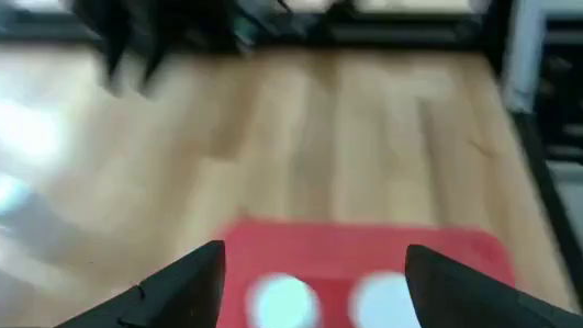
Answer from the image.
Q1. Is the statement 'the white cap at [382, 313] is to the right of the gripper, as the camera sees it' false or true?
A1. True

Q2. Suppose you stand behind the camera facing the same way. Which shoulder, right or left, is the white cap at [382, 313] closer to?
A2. Right

